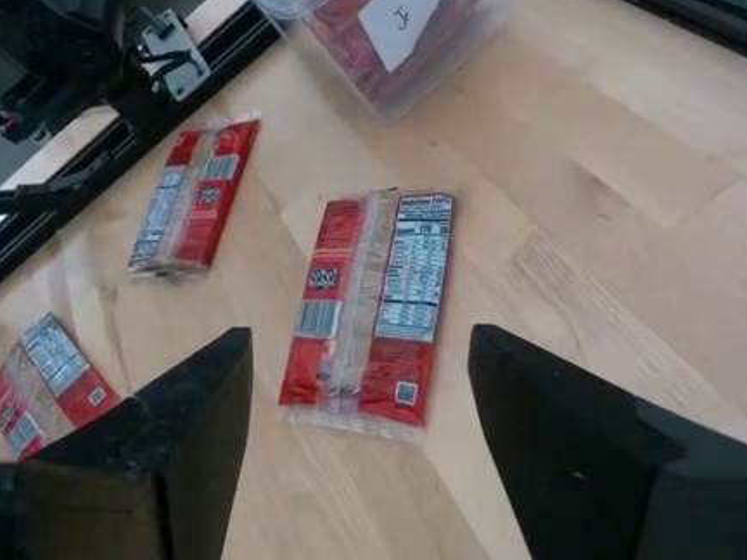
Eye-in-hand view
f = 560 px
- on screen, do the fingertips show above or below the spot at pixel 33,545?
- In the photo, the fingertips are above the spot at pixel 33,545.
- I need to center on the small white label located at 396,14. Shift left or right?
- Right, I think.
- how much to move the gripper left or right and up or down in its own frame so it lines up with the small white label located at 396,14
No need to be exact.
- Move 5 cm to the right and 7 cm up.
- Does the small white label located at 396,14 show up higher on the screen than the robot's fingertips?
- Yes.
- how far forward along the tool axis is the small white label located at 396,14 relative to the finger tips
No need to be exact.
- 32 cm or so.
